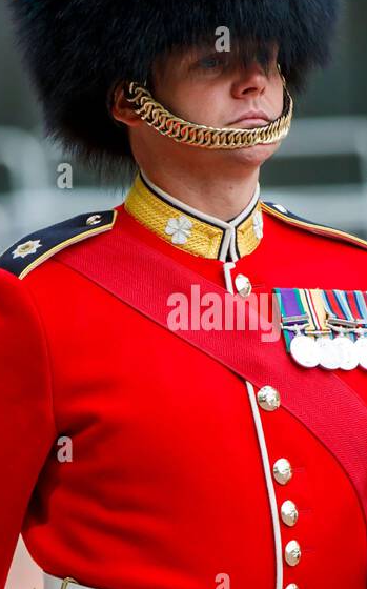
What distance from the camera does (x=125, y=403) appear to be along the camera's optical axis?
18.6ft

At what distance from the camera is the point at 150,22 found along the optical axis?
581 centimetres

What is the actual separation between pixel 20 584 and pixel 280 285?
415 inches

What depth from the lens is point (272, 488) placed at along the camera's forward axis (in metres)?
5.74

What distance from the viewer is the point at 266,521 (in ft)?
18.7

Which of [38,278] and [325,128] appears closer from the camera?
[38,278]

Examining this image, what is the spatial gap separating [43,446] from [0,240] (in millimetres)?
14344

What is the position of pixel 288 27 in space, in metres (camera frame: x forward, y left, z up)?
(5.95, -0.14, 0.35)

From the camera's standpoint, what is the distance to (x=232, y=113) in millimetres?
5707

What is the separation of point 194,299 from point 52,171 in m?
22.8

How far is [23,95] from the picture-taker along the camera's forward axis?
33226mm

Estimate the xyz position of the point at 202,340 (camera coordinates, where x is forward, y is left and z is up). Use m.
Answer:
(5.80, -0.02, -0.06)

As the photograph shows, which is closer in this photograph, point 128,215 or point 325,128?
point 128,215

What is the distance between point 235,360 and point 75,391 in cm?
24

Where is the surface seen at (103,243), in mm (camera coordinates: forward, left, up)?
(5944, 106, 68)

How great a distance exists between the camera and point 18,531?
579cm

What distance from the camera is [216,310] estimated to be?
588 centimetres

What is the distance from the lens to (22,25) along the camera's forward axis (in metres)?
6.15

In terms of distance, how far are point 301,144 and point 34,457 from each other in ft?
78.7

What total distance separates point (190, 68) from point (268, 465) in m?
0.52
